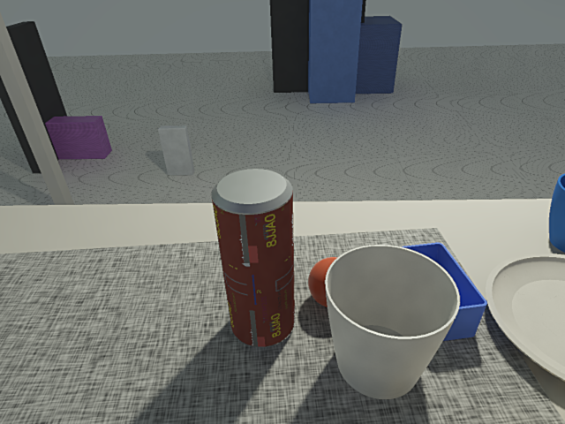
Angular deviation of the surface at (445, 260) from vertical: 0 degrees
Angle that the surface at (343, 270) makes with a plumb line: 6 degrees
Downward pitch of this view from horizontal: 34 degrees
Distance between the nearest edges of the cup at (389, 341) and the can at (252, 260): 2.7 centimetres
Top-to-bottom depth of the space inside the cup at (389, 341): 7.4 centimetres
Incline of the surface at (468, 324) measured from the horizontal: 90 degrees
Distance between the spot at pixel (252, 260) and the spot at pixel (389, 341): 9.6 centimetres
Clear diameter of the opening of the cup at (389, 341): 8.0 centimetres
